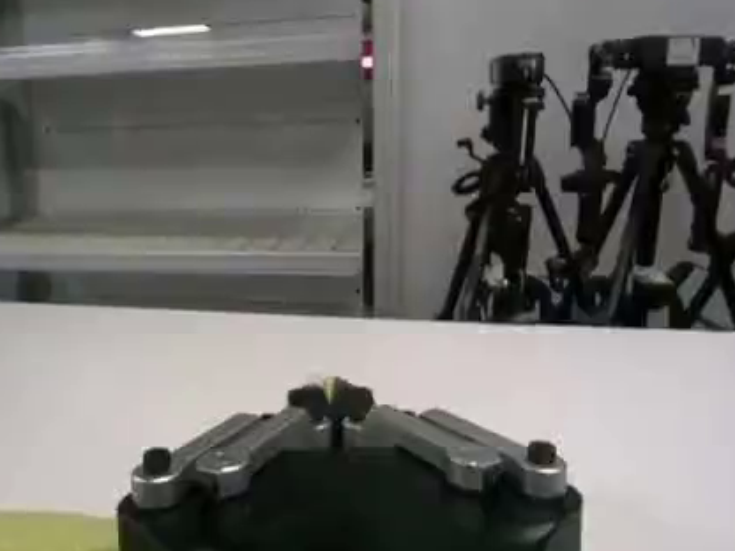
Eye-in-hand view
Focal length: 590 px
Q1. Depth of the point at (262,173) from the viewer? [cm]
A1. Approximately 137.4 cm.

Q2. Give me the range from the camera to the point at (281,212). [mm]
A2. Approximately 1360 mm.

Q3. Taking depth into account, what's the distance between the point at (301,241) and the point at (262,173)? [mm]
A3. Approximately 305 mm.

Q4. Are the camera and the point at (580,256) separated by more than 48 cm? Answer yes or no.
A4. Yes.

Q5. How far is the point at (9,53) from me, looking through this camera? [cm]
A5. Approximately 99.6 cm.

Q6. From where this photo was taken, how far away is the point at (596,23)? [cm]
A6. Approximately 139.5 cm.

